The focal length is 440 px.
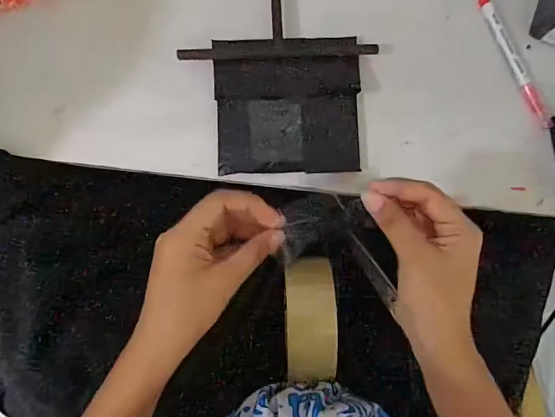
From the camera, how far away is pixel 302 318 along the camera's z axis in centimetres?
43.0

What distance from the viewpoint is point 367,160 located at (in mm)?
404

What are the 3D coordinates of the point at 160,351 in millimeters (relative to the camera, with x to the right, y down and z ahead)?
(-75, 92, 289)

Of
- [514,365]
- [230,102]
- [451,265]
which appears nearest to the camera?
[451,265]

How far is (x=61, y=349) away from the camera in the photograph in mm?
412

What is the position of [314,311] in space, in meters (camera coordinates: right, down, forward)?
(0.036, 0.101, 0.430)

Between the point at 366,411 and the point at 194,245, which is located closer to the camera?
the point at 194,245

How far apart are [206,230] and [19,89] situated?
24.5cm

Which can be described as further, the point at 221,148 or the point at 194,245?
the point at 221,148

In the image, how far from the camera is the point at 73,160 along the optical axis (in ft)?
1.32

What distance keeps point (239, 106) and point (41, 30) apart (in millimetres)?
193

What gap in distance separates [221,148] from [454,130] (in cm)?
21.8

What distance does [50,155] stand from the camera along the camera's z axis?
15.72 inches

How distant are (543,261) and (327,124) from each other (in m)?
0.30

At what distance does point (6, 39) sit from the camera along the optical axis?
0.40 meters

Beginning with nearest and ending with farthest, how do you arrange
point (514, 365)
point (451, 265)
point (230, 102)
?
1. point (451, 265)
2. point (230, 102)
3. point (514, 365)

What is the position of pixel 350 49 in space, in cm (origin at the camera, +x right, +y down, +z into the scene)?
(6.8, -14.7, 39.9)

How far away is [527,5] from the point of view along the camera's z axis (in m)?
0.42

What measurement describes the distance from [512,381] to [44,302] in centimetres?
48.0

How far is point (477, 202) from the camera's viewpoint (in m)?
0.41

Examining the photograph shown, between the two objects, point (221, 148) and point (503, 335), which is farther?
point (503, 335)

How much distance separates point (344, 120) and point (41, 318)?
1.070 feet

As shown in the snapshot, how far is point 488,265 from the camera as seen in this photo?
49.4 centimetres
